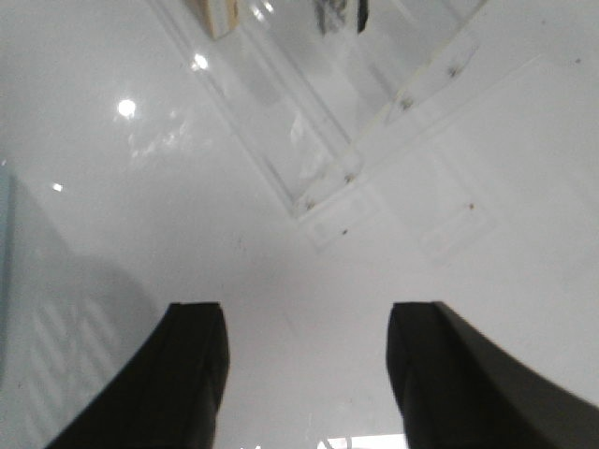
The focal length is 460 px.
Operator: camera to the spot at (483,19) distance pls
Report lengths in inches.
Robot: 14.1
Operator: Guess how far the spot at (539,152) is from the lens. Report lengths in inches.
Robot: 13.0
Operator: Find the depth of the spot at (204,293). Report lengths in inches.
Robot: 11.6
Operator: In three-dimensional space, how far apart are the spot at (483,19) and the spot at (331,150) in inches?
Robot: 6.4
